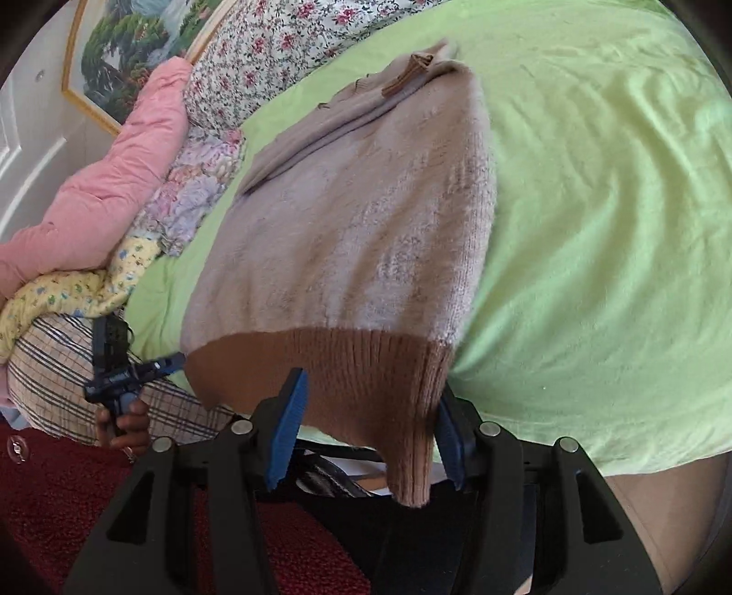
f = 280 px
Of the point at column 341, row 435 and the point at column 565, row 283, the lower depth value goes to the point at column 565, row 283.
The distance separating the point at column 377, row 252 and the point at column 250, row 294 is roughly 158 millimeters.
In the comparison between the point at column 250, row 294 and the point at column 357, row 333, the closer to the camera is the point at column 357, row 333.
